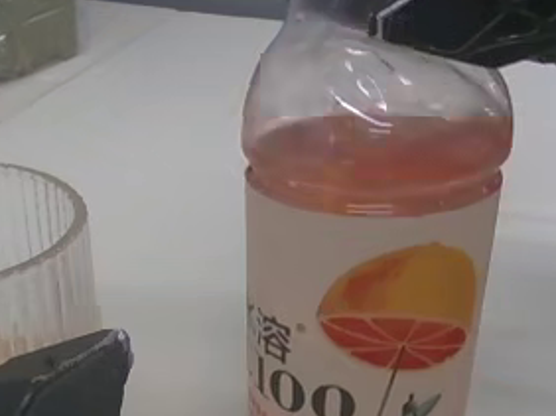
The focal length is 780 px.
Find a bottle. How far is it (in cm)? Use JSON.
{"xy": [377, 144], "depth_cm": 16.3}
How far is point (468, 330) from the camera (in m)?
0.19
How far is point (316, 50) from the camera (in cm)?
16.4
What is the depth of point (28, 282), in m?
0.17
